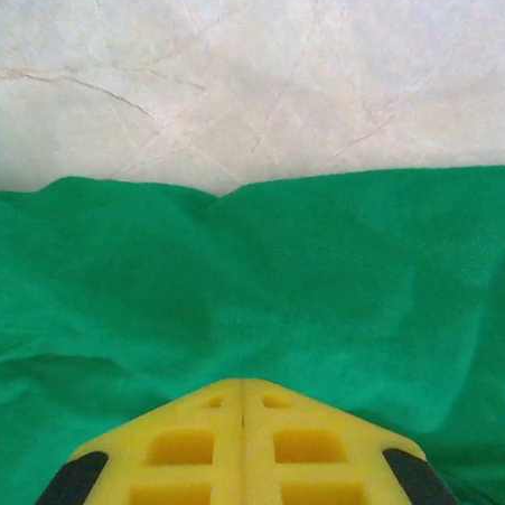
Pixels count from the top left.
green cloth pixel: <336, 271>
